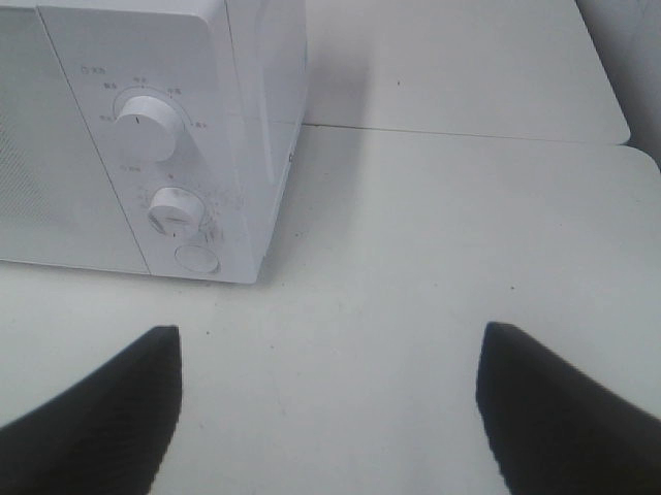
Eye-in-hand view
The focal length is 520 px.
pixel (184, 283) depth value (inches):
18.2
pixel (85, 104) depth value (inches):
12.5
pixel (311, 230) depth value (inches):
19.8
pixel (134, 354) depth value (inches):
3.9
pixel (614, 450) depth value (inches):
2.8
